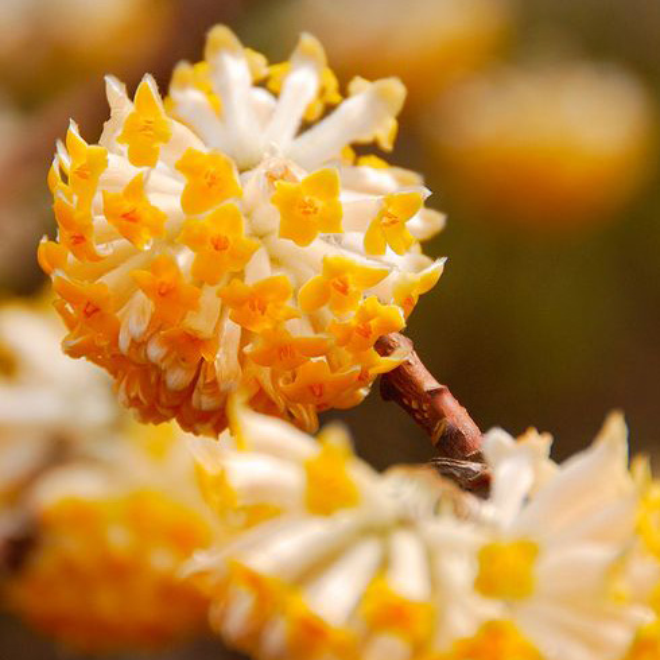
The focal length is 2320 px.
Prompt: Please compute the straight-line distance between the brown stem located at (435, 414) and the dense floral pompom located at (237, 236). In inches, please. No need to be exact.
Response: ~1 inch

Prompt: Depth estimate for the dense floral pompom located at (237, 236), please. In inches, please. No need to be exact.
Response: ~9 inches

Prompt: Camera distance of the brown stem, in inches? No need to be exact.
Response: ~9 inches

